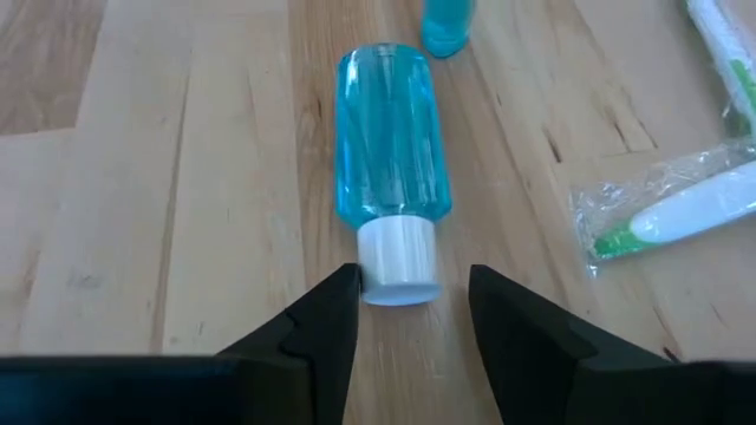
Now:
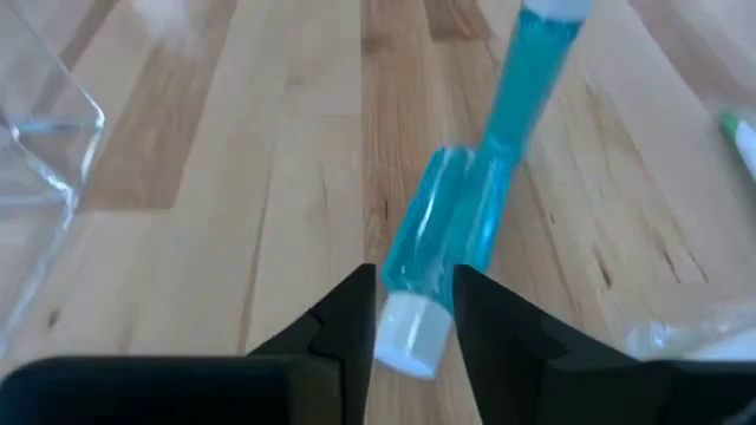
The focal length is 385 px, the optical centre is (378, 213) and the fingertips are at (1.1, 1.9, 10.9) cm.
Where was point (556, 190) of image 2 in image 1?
[504, 74]
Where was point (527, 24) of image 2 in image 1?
out of view
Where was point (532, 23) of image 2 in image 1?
out of view
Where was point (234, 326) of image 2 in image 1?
[155, 251]
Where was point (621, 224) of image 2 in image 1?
[572, 102]
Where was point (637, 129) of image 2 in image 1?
[588, 6]
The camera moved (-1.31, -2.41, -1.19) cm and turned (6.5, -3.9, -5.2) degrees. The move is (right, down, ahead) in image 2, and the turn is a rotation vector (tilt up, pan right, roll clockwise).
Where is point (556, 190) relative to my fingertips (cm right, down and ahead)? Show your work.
Match in image 1: (504, 74)
Lens distortion: small
Corrected for the turn = (504, 74) rotated by (-6.5, 3.9, 5.2) degrees = (539, 132)
Disparity in y = 132 - 190 = -58 px
Pixels from centre = 132 - 213 = -81 px
Depth = (focal length · move down - pixels from centre · move ahead) / disparity = (385 · (-2.41) - (-81) · (-1.19)) / (-58) = (-927.85 - 96.39) / (-58) = -1024.24 / (-58) = 17.7 cm
Right of the camera = (x - centre x) · depth / focal length = (556 - 378) · 17.7 / 385 = 8.2 cm
Down from the camera = (y - centre y) · depth / focal length = (190 - 213) · 17.7 / 385 = -1.1 cm
Offset = (right, down, depth) - fingertips = (8.2, -1.1, 17.7) - (1.1, 1.9, 10.9) = (7.1, -3.0, 6.8) cm
Between the fingers? no
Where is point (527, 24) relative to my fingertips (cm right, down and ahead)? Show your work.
Match in image 1: out of view, so can't triangulate
Depth ≈ 12.6 cm
Right of the camera = (x - centre x) · depth / focal length = (527 - 378) · 12.6 / 385 = 4.9 cm
Down from the camera = (y - centre y) · depth / focal length = (24 - 213) · 12.6 / 385 = -6.2 cm
Offset = (right, down, depth) - fingertips = (4.9, -6.2, 12.6) - (1.1, 1.9, 10.9) = (3.8, -8.1, 1.7) cm
Between the fingers? no
